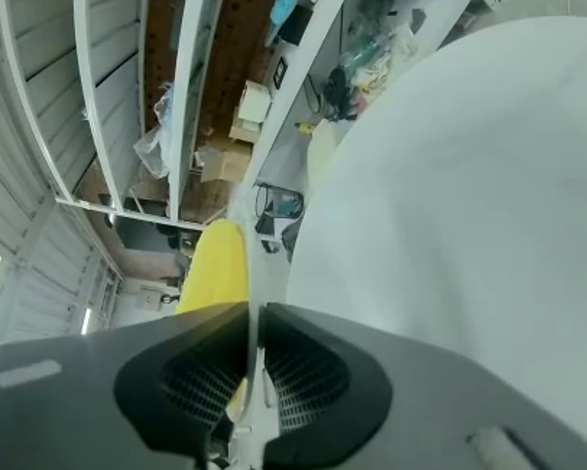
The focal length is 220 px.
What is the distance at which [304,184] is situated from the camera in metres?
1.398

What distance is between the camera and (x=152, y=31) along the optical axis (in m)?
0.748

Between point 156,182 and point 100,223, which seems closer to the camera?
point 156,182

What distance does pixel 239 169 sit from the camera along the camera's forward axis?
1121mm

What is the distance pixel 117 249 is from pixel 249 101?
12.473ft

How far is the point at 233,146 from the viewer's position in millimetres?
1018

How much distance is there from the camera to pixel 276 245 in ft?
6.735

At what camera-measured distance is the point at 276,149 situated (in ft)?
5.328

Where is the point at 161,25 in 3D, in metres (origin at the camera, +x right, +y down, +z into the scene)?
(-0.713, -1.160, 0.736)

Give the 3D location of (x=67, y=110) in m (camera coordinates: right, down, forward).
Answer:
(-1.381, -0.720, 0.772)

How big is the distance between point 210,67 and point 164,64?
0.306m

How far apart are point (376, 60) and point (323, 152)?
0.498 meters

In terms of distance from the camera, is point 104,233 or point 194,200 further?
point 104,233

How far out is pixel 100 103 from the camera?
64.9 centimetres

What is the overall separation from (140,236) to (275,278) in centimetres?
147.8

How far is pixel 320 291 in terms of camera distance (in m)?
0.301

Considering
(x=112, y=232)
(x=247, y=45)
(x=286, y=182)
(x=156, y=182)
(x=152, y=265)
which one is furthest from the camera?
(x=152, y=265)

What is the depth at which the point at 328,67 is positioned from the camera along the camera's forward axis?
106.4 centimetres

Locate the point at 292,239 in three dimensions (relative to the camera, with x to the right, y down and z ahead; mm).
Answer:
(-4, 32, 1573)

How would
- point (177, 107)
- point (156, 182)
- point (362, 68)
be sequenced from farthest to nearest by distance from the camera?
point (156, 182) > point (362, 68) > point (177, 107)

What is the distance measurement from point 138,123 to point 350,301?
5.661ft

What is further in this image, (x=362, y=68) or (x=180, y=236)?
(x=180, y=236)

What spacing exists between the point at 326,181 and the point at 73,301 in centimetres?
451.0
